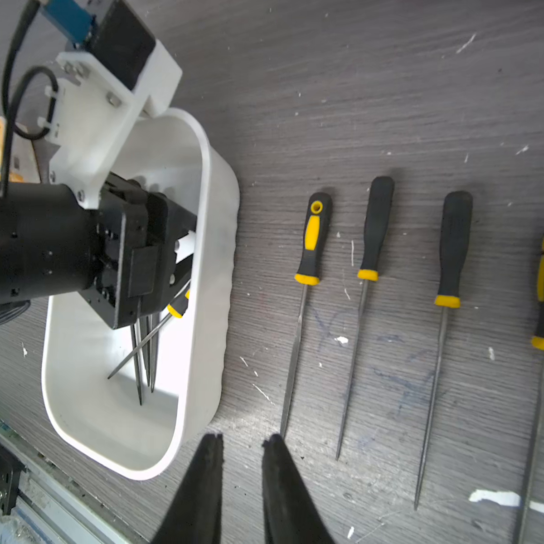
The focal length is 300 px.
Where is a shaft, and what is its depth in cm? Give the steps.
Location: (443, 323)
Edges: (416, 509), (446, 307)
Size in the image = sqrt((446 - 416)**2 + (509 - 307)**2) = 204 px
Physical size ~ 11.4 cm
Distance = focal length * physical size / size in the image = 300 * 11.4 / 204 = 16.8 cm
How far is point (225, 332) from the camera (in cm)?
25.0
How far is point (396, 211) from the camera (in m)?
0.198
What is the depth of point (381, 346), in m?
0.197
